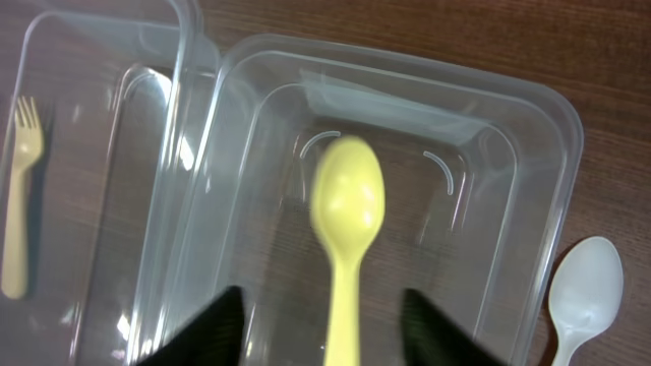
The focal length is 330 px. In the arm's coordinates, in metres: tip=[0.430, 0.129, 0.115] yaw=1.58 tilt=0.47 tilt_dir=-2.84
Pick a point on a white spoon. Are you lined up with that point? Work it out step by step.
White spoon: at (586, 290)
Where the gripper would land: (350, 238)
Error right in the picture ≈ 0.139 m
Error up in the picture ≈ -0.026 m
Picture right, in the arm's axes = (cos(yaw), sin(yaw)) = (cos(1.58), sin(1.58)) = (-0.009, 1.000)
Picture up, in the arm's axes = (-sin(yaw), cos(yaw)) = (-1.000, -0.009)
Move = error right × picture right + error up × picture up = 0.139 × (-0.009, 1.000) + (-0.026) × (-1.000, -0.009) = (0.025, 0.139) m
Target = tip + move = (0.430, 0.129) + (0.025, 0.139) = (0.455, 0.268) m
Distance to move = √(0.025² + 0.139²) = 0.141 m
Lined up (within 0.02 m)? 0.141 ≥ 0.02, so no
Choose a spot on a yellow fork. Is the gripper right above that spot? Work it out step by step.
Yellow fork: at (27, 146)
Where the gripper would land: (350, 238)
Error right in the picture ≈ -0.254 m
Error up in the picture ≈ 0.065 m
Picture right, in the arm's axes = (cos(yaw), sin(yaw)) = (cos(1.58), sin(1.58)) = (-0.009, 1.000)
Picture up, in the arm's axes = (-sin(yaw), cos(yaw)) = (-1.000, -0.009)
Move = error right × picture right + error up × picture up = -0.254 × (-0.009, 1.000) + 0.065 × (-1.000, -0.009) = (-0.063, -0.255) m
Target = tip + move = (0.430, 0.129) + (-0.063, -0.255) = (0.367, -0.126) m
Distance to move = √((-0.063)² + (-0.255)²) = 0.263 m
Lined up (within 0.02 m)? 0.263 ≥ 0.02, so no
